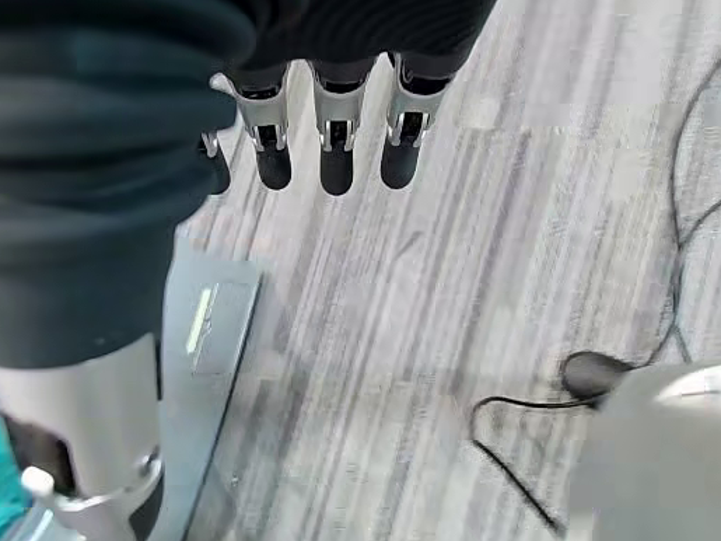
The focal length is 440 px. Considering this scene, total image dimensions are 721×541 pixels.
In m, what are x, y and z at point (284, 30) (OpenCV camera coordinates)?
(-0.013, -0.041, 0.076)

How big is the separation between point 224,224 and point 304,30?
28.22 inches

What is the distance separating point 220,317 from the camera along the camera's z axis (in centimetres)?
61.8

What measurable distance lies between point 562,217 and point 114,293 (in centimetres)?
59.7

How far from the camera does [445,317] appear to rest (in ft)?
1.975

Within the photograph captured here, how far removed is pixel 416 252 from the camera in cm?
63.0

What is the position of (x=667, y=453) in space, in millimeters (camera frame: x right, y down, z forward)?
(142, 86, 218)

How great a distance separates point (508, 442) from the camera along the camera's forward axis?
0.550 meters

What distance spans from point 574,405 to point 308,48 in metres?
0.557

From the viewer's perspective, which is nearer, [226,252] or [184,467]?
[184,467]

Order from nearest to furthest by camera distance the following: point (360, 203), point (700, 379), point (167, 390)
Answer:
point (700, 379) < point (167, 390) < point (360, 203)

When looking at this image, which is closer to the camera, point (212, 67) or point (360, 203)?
point (212, 67)

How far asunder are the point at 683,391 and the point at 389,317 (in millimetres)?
416

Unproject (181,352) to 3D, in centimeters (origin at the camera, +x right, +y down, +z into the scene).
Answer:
(-23.6, 10.8, 56.2)

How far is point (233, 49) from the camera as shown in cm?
6.4

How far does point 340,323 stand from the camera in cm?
65.1

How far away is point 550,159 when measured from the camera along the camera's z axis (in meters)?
0.598

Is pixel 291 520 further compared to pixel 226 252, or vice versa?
pixel 226 252

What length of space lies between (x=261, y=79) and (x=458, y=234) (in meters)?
0.527

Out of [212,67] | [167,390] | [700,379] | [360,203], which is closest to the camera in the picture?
[212,67]

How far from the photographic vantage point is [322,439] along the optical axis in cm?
63.0

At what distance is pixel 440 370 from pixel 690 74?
18.33 inches

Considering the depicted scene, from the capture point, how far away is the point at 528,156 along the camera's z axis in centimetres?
60.7
